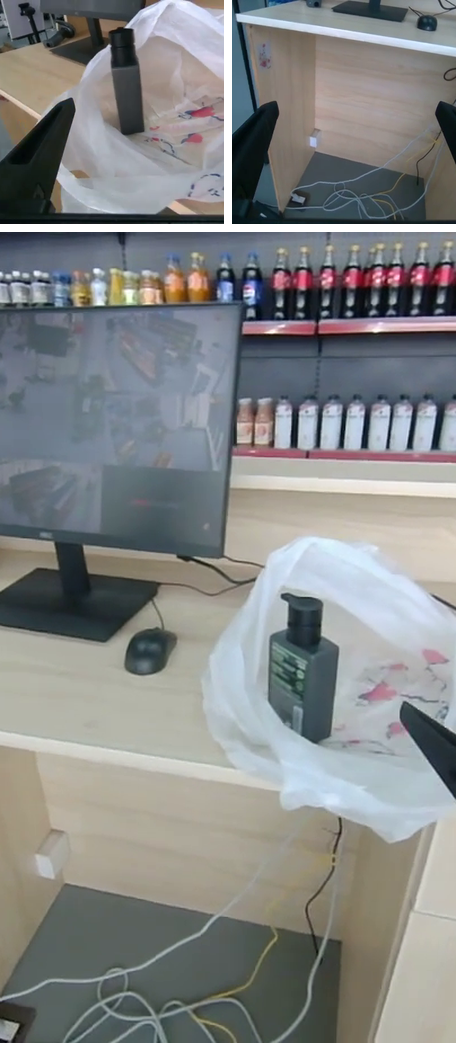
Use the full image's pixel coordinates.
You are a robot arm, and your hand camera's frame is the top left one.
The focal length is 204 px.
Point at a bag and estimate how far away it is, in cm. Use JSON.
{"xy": [222, 155], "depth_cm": 21.1}
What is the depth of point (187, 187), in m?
0.183
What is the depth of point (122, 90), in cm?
26.0
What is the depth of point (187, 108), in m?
0.339
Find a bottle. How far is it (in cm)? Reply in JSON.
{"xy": [127, 81], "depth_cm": 25.6}
